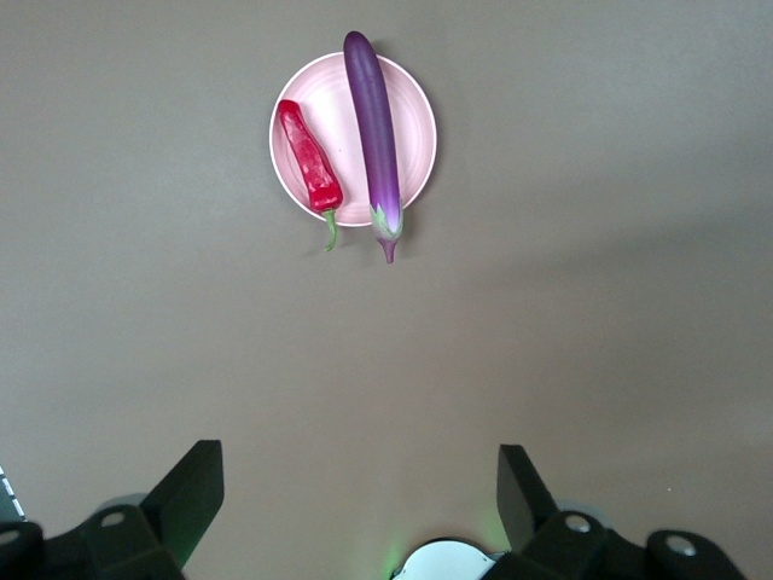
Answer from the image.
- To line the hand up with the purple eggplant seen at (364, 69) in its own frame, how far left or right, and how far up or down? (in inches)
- Left 0.7 inches, up 10.7 inches.
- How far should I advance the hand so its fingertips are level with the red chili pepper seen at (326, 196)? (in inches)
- 15.8 inches.
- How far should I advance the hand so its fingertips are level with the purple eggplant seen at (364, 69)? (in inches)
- 13.9 inches.
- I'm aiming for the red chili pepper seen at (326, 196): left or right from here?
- Left.
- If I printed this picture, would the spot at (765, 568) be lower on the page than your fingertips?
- Yes.
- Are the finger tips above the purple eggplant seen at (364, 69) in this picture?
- No.
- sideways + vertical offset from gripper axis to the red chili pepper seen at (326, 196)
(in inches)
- Left 2.6 inches, up 5.7 inches.
